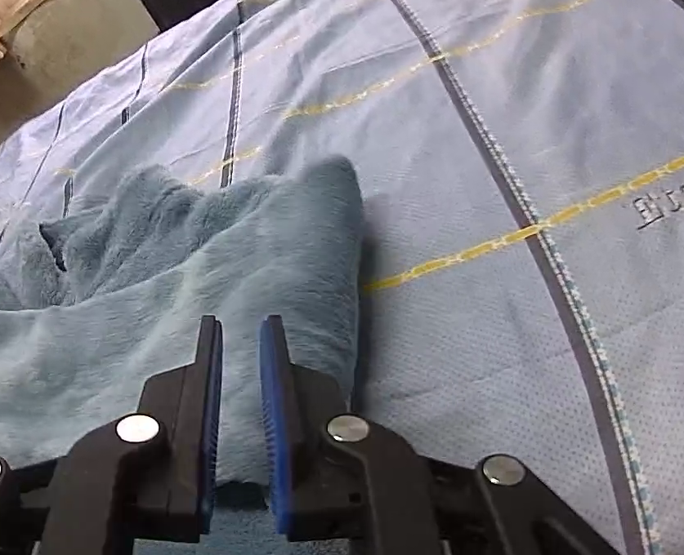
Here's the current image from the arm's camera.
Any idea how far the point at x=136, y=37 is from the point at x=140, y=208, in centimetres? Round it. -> About 127 centimetres.
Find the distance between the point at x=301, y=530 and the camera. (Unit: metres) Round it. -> About 0.07 metres.
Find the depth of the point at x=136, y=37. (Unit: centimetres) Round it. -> About 126 centimetres.
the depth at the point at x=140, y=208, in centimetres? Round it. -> About 29 centimetres.
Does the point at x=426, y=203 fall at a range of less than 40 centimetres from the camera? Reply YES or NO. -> YES.
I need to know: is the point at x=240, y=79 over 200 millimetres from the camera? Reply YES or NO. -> YES.
